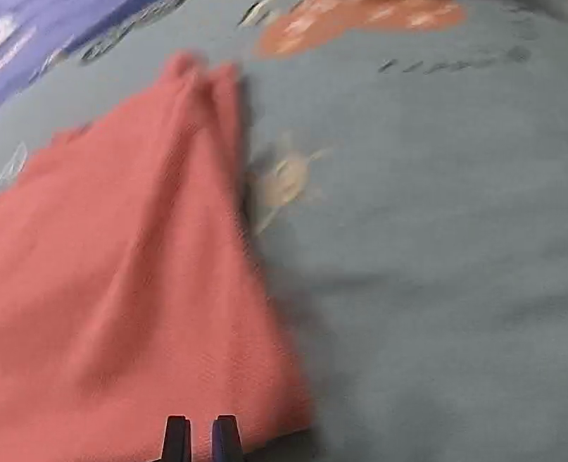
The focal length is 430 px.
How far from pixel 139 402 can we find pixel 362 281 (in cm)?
9.8

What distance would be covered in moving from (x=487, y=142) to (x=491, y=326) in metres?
0.092

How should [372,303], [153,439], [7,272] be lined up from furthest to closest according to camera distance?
[7,272] > [372,303] > [153,439]

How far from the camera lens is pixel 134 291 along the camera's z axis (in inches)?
6.96

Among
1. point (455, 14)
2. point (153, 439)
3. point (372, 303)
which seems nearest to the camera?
point (153, 439)

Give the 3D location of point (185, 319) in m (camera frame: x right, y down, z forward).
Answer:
(-0.039, 0.035, 0.167)

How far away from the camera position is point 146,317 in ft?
0.562

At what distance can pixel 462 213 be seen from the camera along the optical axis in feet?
0.560

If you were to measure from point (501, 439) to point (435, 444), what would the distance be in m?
0.023

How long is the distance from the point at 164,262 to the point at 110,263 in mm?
28

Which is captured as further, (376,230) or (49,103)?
(49,103)

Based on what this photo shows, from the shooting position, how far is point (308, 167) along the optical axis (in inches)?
8.25

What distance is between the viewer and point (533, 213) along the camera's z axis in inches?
6.35

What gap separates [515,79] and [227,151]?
170mm

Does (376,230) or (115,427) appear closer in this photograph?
(115,427)

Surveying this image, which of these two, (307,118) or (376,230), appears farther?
(307,118)

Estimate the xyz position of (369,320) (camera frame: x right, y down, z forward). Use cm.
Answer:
(3.2, 3.2, 15.6)

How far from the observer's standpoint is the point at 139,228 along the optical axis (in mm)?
194

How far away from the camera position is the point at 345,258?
175 mm

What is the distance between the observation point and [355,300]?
6.40 inches

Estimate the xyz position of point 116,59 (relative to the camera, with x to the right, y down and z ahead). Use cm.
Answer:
(-16.3, -18.7, 40.7)

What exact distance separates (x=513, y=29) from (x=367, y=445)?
26.7 centimetres

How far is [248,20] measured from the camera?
1.126 ft
